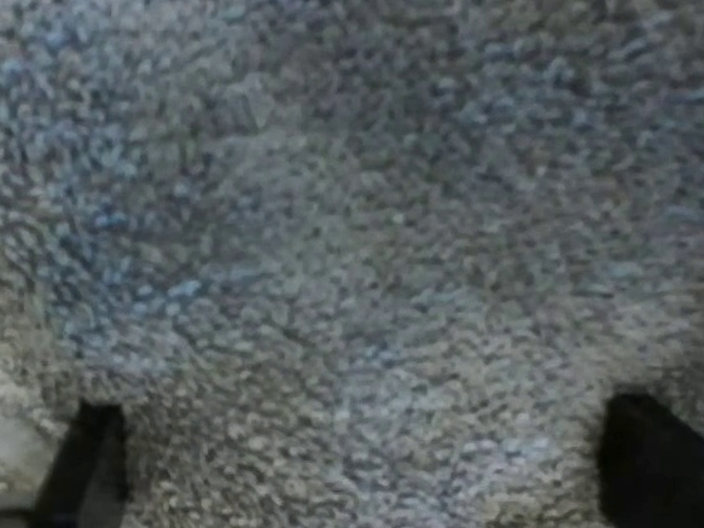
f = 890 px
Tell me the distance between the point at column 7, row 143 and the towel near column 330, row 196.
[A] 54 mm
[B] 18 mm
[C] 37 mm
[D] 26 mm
[A] 54 mm
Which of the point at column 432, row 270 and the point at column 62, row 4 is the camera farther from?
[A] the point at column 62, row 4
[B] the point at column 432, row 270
[B] the point at column 432, row 270
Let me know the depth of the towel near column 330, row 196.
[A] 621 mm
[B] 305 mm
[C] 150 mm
[C] 150 mm
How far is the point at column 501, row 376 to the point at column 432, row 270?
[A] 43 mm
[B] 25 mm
[B] 25 mm
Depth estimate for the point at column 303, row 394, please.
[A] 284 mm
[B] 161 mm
[B] 161 mm
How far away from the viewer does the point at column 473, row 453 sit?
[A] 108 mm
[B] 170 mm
[B] 170 mm
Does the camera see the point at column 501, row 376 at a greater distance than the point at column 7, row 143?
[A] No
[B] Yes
[B] Yes
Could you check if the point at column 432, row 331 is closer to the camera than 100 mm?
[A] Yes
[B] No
[B] No
